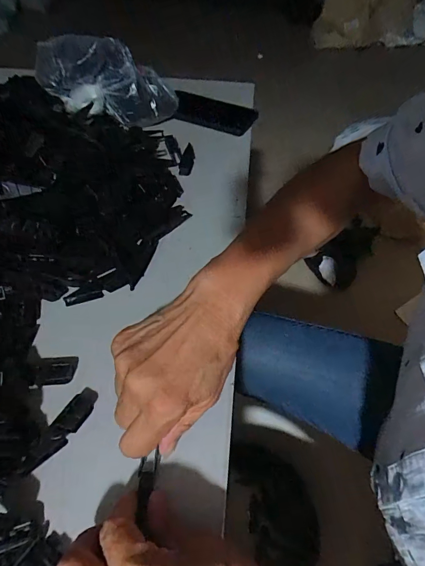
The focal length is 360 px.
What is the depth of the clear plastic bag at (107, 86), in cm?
53.1
